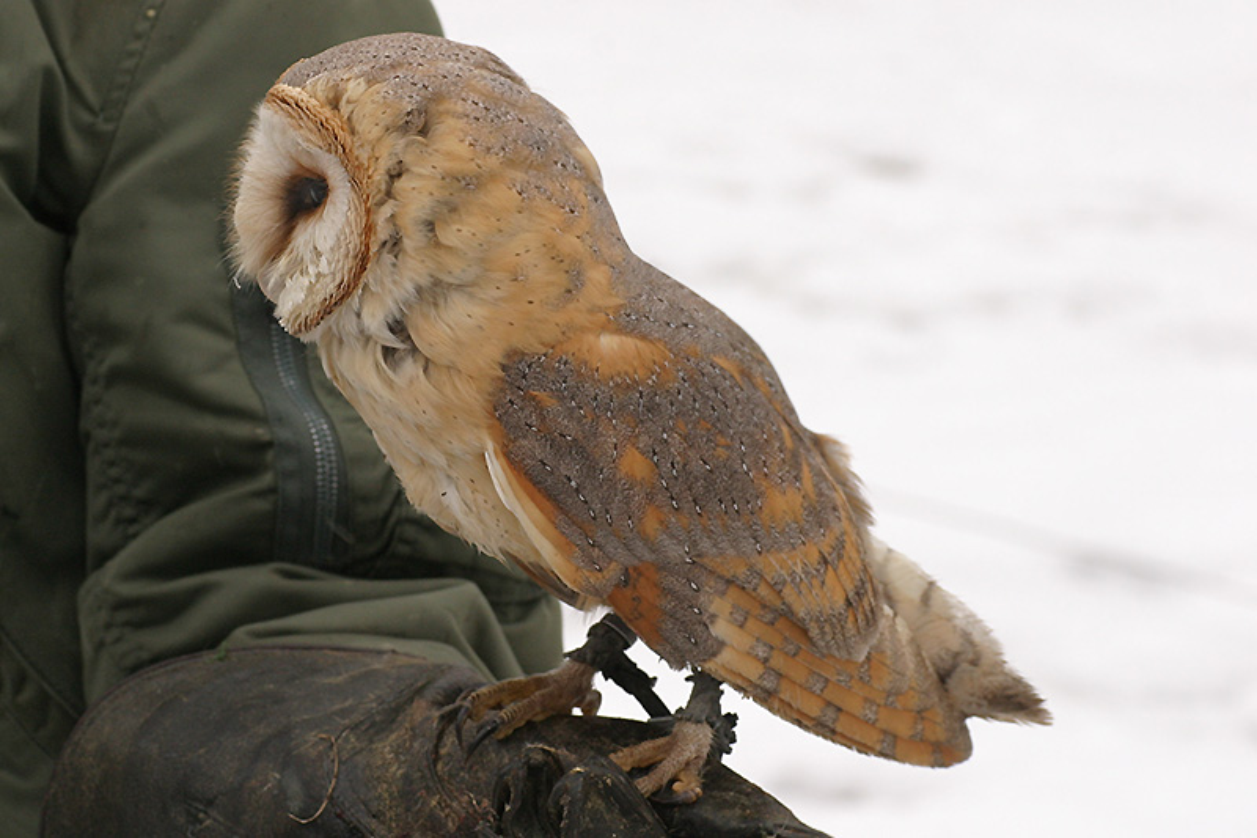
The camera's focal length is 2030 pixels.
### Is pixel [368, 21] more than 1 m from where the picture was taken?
no

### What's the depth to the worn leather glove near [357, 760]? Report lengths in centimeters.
59.9

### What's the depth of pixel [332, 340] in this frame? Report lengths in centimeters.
54.3

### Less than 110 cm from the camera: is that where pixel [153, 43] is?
yes

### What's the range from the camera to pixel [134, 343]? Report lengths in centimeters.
68.8

